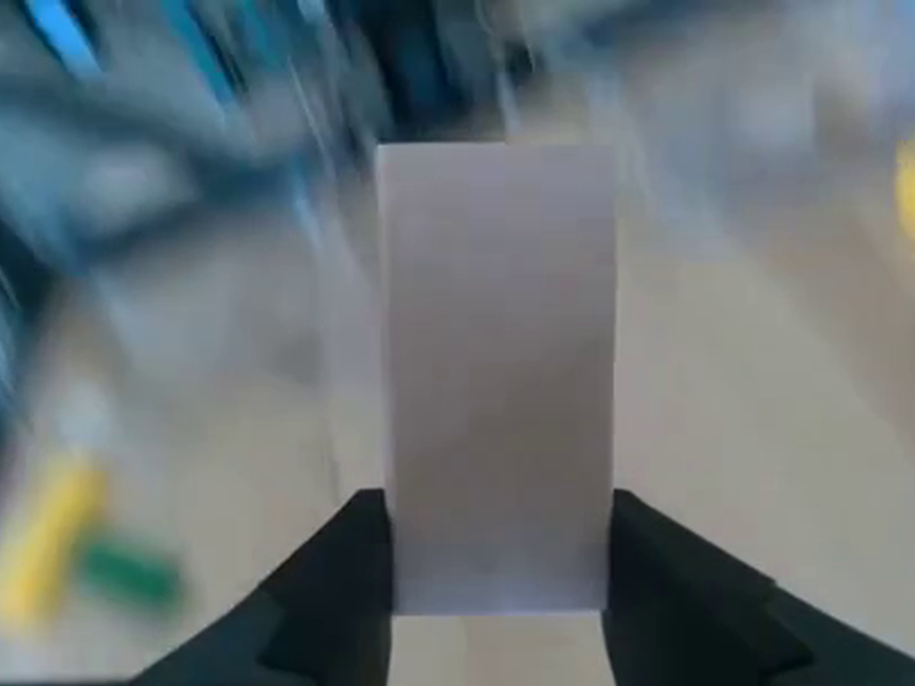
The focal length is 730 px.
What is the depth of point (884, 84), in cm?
38.7
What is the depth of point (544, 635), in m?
0.281
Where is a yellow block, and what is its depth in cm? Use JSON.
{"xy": [66, 508], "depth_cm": 40.7}
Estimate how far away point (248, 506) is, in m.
0.379
